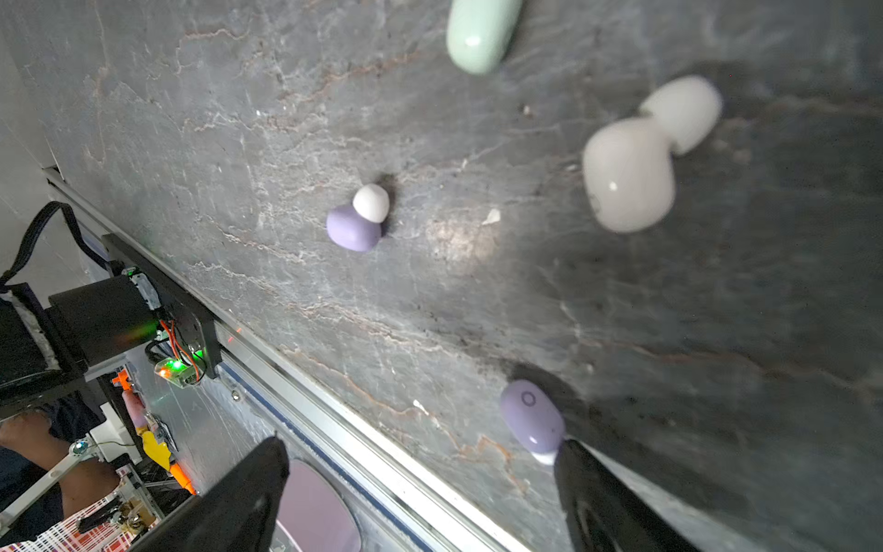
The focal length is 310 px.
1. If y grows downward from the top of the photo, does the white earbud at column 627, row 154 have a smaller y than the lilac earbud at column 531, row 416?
Yes
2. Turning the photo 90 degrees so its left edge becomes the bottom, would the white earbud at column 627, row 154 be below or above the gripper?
Above
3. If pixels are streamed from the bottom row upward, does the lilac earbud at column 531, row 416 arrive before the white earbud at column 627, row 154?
Yes
